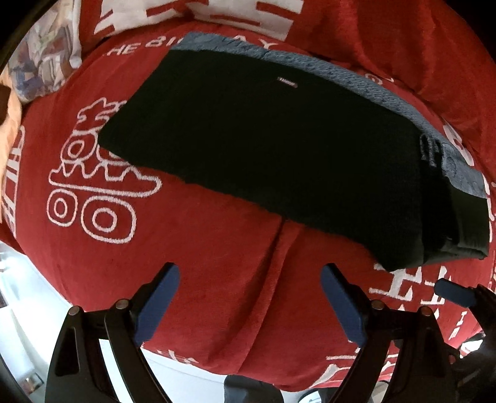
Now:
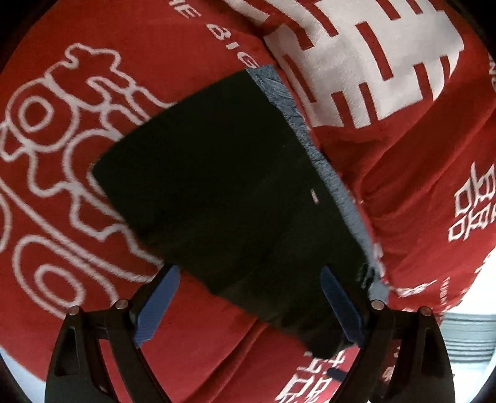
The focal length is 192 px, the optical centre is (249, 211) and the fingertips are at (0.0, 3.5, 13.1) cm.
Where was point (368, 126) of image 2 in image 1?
[306, 6]
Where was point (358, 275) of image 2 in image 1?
[421, 151]
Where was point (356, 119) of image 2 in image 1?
[290, 7]
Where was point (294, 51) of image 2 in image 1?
[207, 9]
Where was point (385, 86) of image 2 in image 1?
out of view
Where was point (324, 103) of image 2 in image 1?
[262, 18]
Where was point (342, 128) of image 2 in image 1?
[295, 23]
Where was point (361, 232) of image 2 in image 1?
[391, 99]
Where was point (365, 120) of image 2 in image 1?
[297, 3]
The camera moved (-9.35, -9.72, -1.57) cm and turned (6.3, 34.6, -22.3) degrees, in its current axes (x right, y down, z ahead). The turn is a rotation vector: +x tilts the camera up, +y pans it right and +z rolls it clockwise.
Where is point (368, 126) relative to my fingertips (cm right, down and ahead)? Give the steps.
In image 1: (306, 6)
Lens distortion: too large to triangulate
Estimated depth ≈ 20.2 cm
Right of the camera ≈ 15.8 cm
Down from the camera ≈ -11.3 cm
Offset = (right, down, depth) - fingertips = (15.8, -11.3, 20.2) - (0.0, 3.5, 13.1) = (15.8, -14.8, 7.1) cm
Would closing now pinch that exact spot? no
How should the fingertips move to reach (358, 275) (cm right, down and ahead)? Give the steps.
In image 1: (421, 151)
Lens distortion: too large to triangulate
Estimated depth ≈ 28.1 cm
Right of the camera ≈ 18.8 cm
Down from the camera ≈ 11.1 cm
Offset = (right, down, depth) - fingertips = (18.8, 11.1, 28.1) - (0.0, 3.5, 13.1) = (18.8, 7.6, 15.0) cm
Would closing now pinch that exact spot? no
